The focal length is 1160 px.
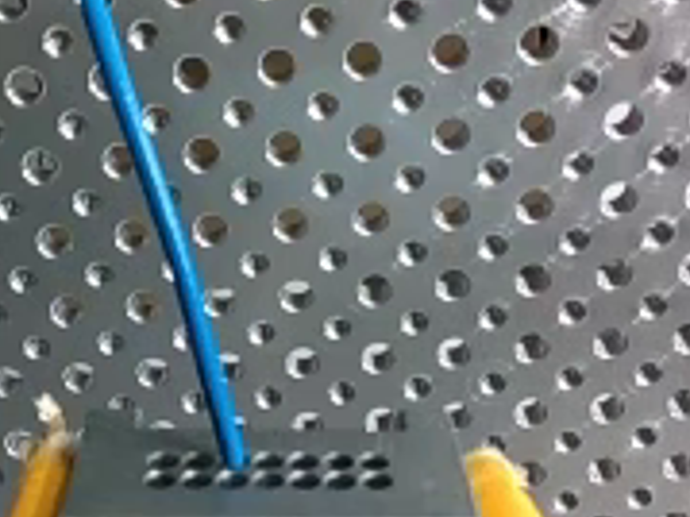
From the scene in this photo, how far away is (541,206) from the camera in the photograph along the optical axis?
0.968ft

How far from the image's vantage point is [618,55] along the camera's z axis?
10.84 inches

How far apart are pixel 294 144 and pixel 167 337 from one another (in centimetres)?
6.1

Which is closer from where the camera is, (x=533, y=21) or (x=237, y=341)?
(x=533, y=21)

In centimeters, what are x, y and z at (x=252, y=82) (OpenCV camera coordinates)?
(-2.2, -4.1, 27.4)

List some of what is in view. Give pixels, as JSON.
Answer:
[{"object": "blue cable", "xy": [148, 163]}]

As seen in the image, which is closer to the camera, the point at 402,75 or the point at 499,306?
the point at 402,75

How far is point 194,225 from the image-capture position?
0.288 m

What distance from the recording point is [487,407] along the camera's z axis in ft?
1.031

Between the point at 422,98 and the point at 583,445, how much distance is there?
109 mm

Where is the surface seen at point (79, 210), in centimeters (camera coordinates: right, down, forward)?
(-6.6, -1.2, 28.6)

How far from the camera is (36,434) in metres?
0.311

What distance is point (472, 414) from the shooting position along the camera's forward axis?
0.315 metres

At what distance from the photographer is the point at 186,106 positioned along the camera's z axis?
27.6cm

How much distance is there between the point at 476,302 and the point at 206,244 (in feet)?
0.232

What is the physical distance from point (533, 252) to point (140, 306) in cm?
10.2

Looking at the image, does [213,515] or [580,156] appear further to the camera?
[580,156]

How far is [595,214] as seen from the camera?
29.2 centimetres
